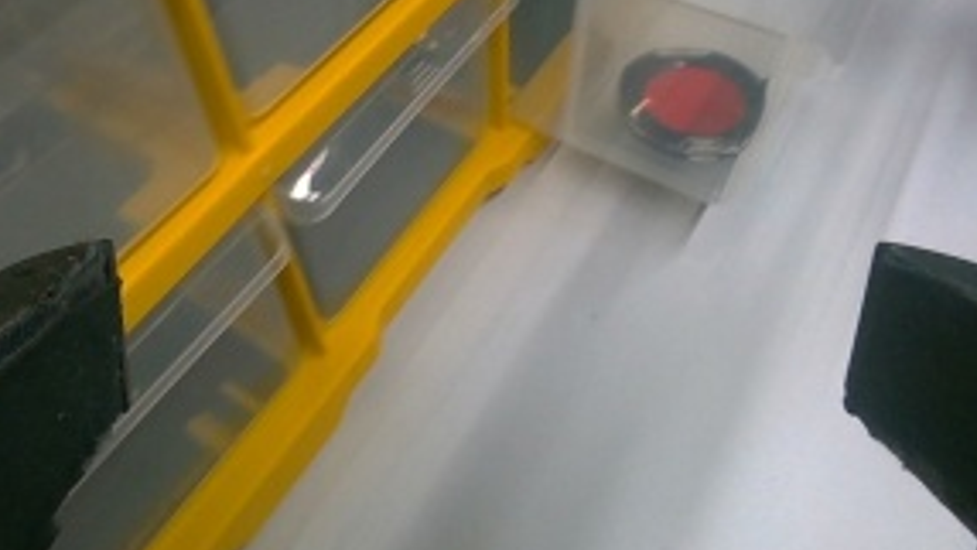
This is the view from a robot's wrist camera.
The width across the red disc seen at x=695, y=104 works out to 3 centimetres.
